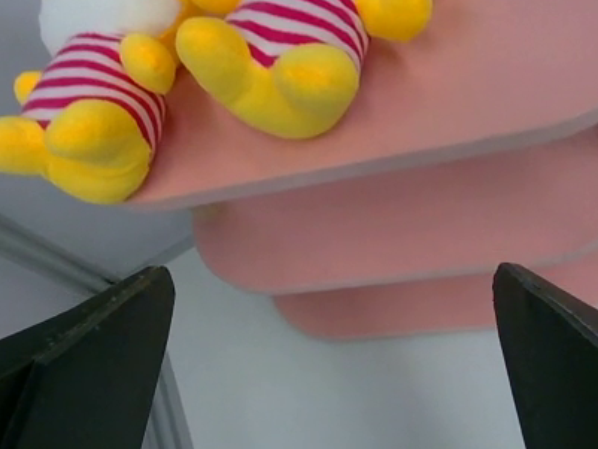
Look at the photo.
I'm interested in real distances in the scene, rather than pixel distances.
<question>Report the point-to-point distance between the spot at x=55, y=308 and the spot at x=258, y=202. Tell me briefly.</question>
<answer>Somewhere around 0.335m.</answer>
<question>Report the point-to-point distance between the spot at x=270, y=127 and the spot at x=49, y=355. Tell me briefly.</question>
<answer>Somewhere around 0.230m.</answer>
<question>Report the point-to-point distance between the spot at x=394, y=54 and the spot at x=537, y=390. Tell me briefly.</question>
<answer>Somewhere around 0.252m.</answer>
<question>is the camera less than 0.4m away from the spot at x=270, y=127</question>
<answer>Yes.</answer>
